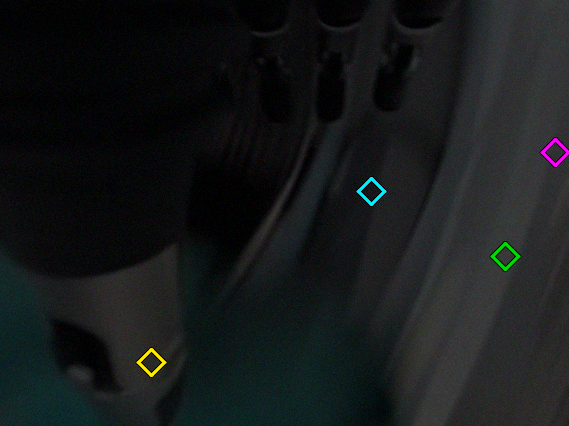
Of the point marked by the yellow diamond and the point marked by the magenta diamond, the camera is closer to the point marked by the yellow diamond.
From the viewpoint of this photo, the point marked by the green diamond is 0.133 m away.
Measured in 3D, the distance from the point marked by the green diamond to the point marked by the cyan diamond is 0.051 m.
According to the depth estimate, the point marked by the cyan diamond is 0.134 m from the camera.
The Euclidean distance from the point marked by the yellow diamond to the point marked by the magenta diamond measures 0.149 m.
